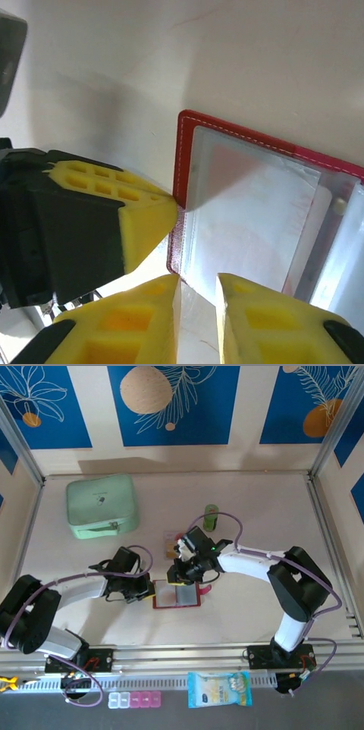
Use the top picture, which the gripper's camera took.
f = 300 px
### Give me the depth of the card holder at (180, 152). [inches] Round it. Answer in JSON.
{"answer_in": 6}

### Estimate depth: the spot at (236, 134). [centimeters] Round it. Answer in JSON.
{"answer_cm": 13}

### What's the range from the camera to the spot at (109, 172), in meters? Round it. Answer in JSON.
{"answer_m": 0.16}

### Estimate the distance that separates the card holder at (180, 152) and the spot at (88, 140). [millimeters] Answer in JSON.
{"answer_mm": 102}

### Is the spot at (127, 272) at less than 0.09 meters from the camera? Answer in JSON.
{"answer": false}

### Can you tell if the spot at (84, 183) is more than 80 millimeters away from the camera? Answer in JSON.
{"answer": true}

